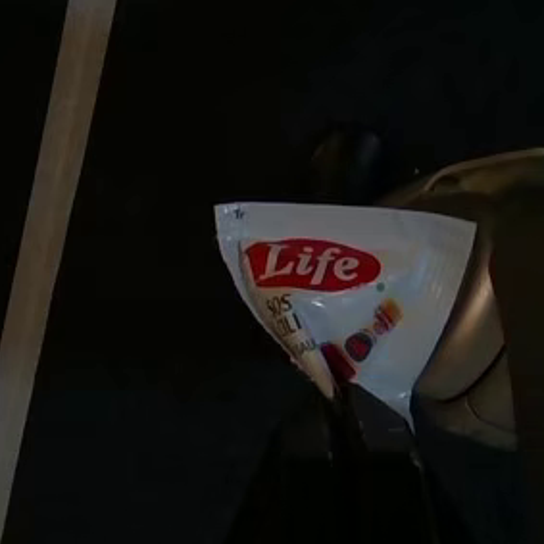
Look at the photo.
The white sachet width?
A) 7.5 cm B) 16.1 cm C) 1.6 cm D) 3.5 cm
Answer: D) 3.5 cm
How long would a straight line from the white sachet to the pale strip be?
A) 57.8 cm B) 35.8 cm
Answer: A) 57.8 cm
